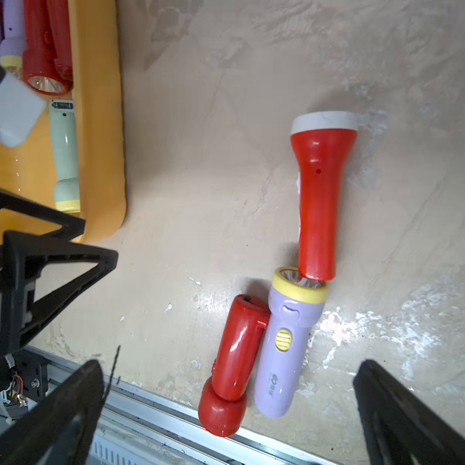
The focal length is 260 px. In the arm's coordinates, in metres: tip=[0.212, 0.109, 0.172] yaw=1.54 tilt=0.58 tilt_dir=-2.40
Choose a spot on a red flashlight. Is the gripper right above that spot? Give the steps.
Red flashlight: at (324, 131)
Going straight down, the gripper lands at: (295, 292)
Offset right in the picture ≈ 0.019 m
Offset up in the picture ≈ 0.109 m
Picture right, in the arm's axes = (cos(yaw), sin(yaw)) = (cos(1.54), sin(1.54)) = (0.031, 1.000)
Picture up, in the arm's axes = (-sin(yaw), cos(yaw)) = (-1.000, 0.031)
Move = offset right × picture right + offset up × picture up = 0.019 × (0.031, 1.000) + 0.109 × (-1.000, 0.031) = (-0.108, 0.022) m
Goal = tip + move = (0.212, 0.109) + (-0.108, 0.022) = (0.104, 0.131) m
Length of the move = √((-0.108)² + 0.022²) = 0.110 m
Lined up (within 0.02 m)? 0.110 ≥ 0.02, so no
